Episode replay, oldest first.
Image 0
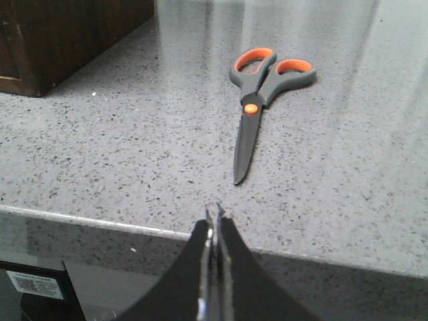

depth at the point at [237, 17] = 48.2 cm
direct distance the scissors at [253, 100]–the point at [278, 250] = 14.0 cm
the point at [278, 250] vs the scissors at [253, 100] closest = the point at [278, 250]
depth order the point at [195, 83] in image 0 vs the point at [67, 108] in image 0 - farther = the point at [195, 83] in image 0
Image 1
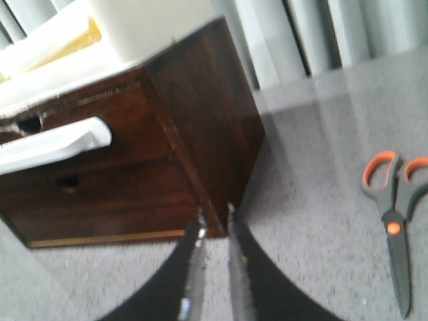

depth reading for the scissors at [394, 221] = 29.5 cm
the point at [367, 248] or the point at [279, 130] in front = the point at [367, 248]
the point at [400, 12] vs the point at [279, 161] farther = the point at [400, 12]
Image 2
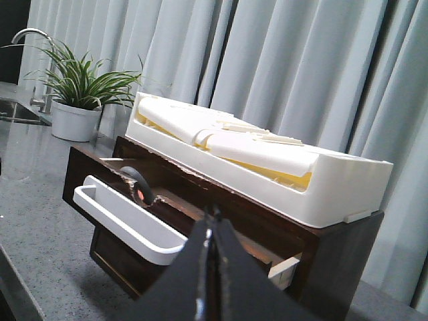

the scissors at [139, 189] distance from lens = 36.7 cm
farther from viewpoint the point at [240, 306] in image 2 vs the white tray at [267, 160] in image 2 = the white tray at [267, 160] in image 2
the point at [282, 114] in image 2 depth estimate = 97.7 cm
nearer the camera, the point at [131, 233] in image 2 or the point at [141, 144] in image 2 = the point at [131, 233] in image 2
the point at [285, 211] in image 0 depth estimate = 18.3 cm
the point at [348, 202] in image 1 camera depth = 34.7 cm
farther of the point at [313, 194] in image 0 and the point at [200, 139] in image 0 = the point at [200, 139] in image 0
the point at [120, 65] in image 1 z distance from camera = 29.7 cm
